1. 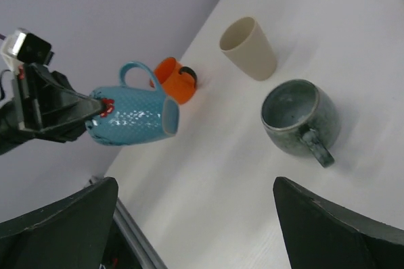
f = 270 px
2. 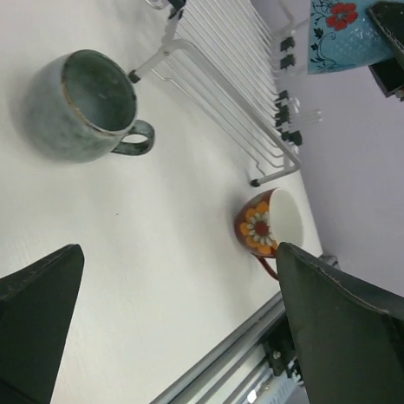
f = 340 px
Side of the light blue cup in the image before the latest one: left.
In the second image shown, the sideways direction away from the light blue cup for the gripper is left.
